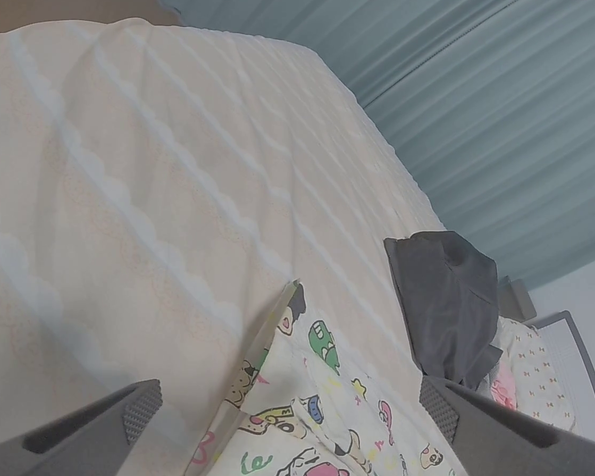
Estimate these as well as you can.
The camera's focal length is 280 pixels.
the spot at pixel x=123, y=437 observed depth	6 centimetres.
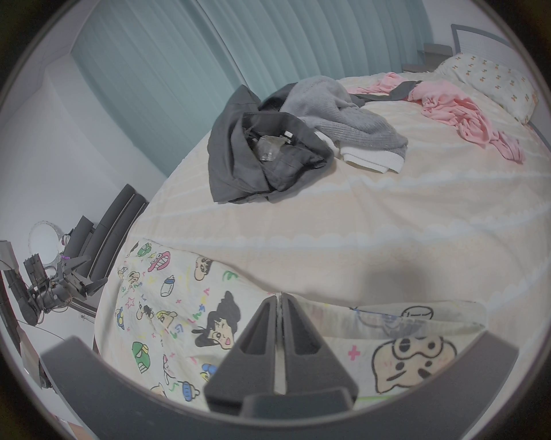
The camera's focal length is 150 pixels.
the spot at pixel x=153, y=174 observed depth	165 centimetres.
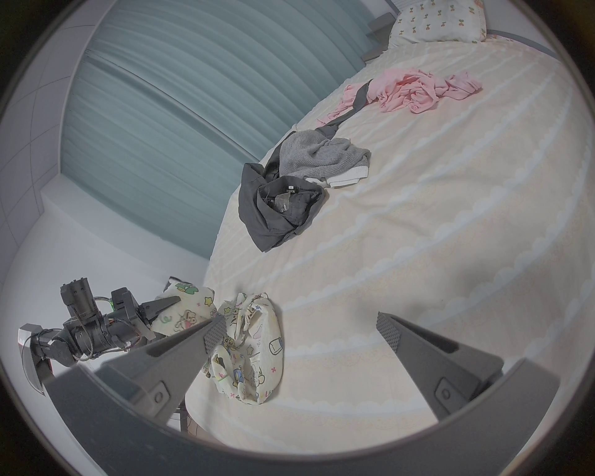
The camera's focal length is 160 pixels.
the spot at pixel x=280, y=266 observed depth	33 centimetres.
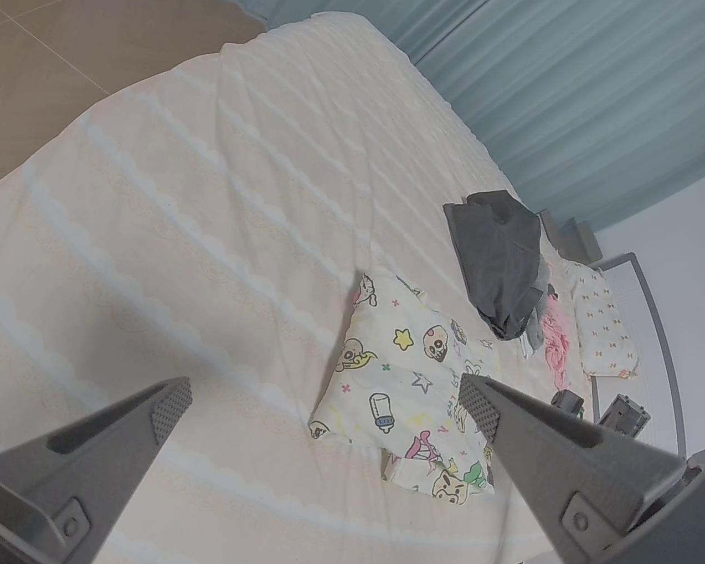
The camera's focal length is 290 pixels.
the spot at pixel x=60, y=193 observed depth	15 centimetres.
